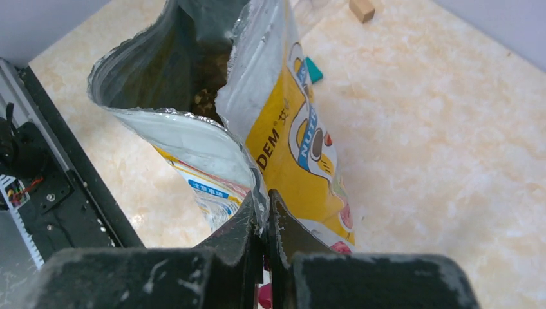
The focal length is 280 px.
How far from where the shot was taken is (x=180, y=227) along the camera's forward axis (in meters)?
0.473

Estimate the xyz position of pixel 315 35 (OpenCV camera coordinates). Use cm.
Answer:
(8.4, -23.8, 54.7)

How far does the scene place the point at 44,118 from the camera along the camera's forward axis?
58.2 cm

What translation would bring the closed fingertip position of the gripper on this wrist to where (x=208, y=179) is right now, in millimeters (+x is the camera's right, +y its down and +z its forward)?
(-33, -7, 9)

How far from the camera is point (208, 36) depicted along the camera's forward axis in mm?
202

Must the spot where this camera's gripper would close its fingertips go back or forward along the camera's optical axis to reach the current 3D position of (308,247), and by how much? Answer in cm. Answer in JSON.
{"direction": "back", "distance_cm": 7.3}

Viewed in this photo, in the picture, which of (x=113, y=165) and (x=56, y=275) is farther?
(x=113, y=165)

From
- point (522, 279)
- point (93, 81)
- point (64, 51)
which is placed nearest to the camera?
point (93, 81)

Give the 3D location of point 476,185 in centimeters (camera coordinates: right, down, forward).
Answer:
(31.9, 4.6, 43.1)

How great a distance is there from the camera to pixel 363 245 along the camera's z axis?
1.404 ft

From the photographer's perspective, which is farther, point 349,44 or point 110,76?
point 349,44

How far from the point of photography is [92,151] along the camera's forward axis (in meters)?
0.538

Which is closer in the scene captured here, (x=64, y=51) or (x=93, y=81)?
(x=93, y=81)

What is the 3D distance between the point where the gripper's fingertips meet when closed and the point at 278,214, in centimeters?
4.4

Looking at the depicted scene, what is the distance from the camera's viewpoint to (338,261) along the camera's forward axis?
32mm

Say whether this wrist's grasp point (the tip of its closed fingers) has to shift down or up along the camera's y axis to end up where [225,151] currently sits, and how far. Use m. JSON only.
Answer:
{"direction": "up", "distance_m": 0.023}

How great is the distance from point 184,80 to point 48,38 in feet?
2.307

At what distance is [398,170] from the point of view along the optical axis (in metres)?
0.453

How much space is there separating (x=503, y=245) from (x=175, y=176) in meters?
0.532

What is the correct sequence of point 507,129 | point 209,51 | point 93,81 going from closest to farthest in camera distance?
point 93,81 < point 209,51 < point 507,129

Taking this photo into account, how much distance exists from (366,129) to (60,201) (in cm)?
56.8

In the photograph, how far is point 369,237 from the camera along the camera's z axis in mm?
430

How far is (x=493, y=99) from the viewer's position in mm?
466

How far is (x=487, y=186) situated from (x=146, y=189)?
567mm

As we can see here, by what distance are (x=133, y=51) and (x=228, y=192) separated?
4.05 inches

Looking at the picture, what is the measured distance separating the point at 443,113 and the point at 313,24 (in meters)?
0.297

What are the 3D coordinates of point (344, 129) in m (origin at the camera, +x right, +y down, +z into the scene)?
(0.123, -0.047, 0.485)
